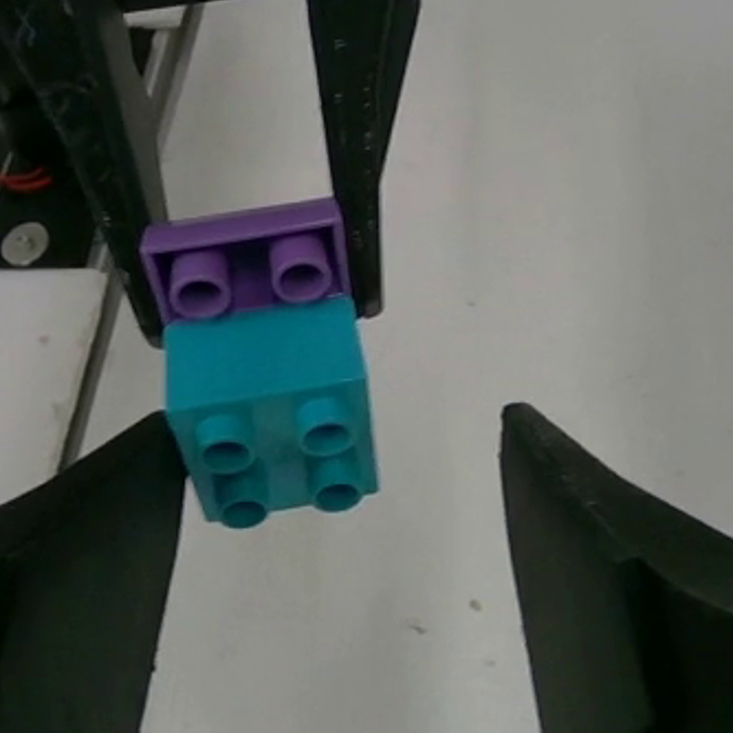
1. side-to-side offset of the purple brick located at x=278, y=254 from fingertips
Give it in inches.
Approximately 0.4 inches to the left.
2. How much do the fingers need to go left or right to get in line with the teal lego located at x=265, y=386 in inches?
Roughly 0.5 inches to the left for the teal lego located at x=265, y=386.
